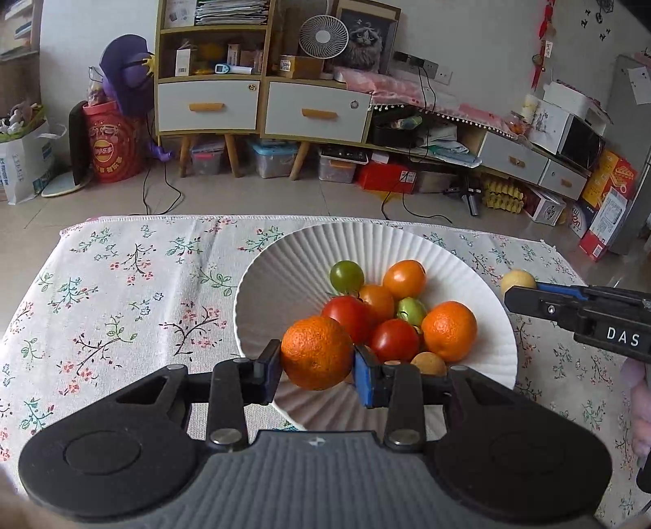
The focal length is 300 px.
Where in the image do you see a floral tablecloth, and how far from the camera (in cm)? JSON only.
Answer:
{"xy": [121, 285], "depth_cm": 23.4}

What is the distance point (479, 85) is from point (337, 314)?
1.540 meters

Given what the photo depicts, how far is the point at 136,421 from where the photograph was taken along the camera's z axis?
57mm

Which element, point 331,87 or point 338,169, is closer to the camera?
point 331,87

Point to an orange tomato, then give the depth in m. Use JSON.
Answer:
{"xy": [403, 279], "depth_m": 0.230}

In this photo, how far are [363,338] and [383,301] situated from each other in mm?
39

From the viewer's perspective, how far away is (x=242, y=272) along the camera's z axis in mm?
271

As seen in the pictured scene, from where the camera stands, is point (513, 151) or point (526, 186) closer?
point (513, 151)

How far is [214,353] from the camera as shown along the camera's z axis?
204 mm

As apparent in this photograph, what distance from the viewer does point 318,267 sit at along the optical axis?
0.250m

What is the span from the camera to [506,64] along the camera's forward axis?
101.2 cm

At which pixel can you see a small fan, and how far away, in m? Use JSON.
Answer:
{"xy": [324, 36], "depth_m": 0.833}

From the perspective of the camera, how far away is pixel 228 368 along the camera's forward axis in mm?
96

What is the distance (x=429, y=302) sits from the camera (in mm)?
248

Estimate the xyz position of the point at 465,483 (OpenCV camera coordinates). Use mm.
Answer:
(27, 38, 41)

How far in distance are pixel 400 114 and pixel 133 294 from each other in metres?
1.064

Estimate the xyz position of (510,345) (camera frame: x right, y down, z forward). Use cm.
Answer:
(14.5, 5.0, 18.9)

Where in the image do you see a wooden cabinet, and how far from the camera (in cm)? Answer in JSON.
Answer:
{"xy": [212, 106], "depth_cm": 85.3}

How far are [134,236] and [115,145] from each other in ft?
3.169

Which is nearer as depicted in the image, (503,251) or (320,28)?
(503,251)

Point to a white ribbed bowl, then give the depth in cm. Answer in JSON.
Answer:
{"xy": [284, 260], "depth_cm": 23.6}

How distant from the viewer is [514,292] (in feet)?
0.527
